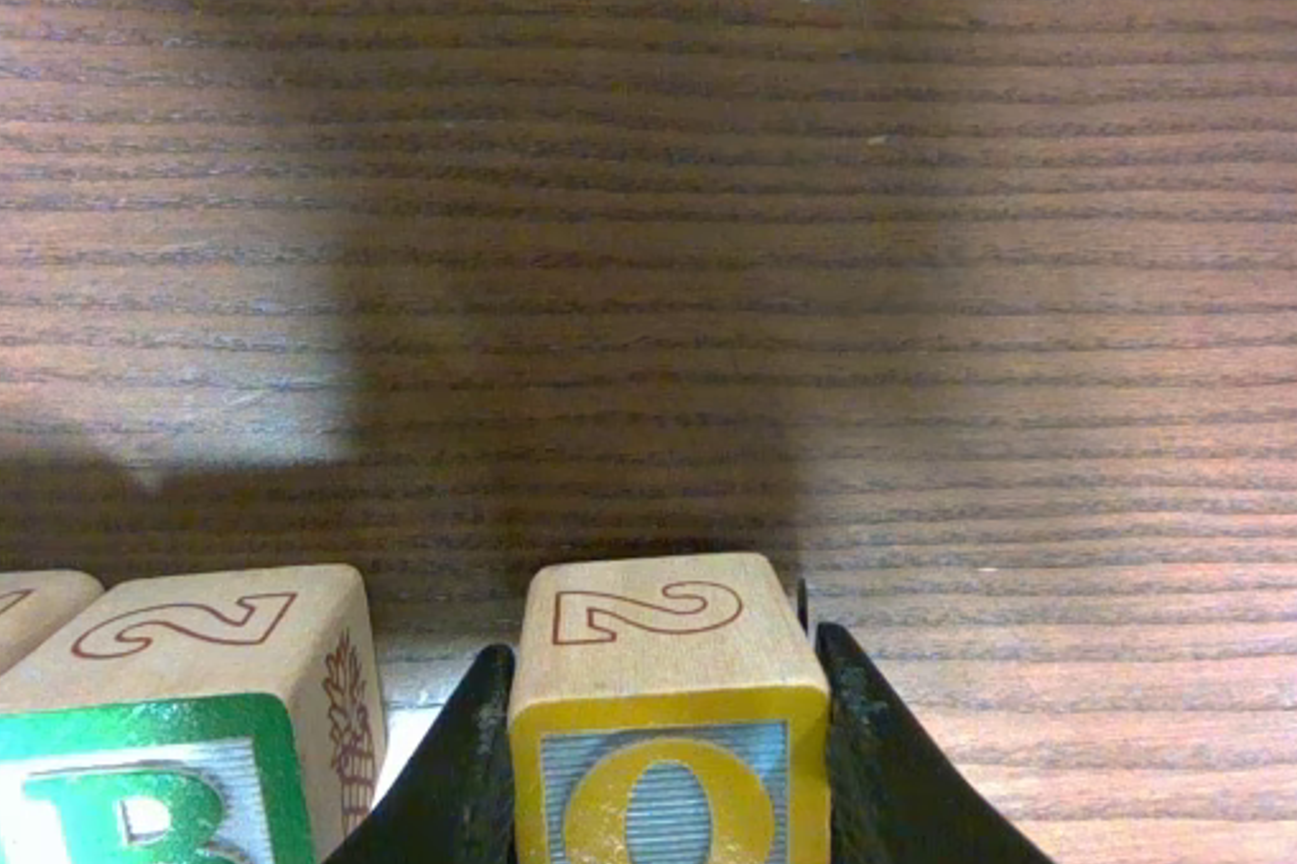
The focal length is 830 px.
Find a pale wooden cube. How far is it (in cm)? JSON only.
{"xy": [671, 684], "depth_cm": 7.7}
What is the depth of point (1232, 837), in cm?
12.5
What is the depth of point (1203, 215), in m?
0.104
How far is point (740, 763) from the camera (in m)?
0.078
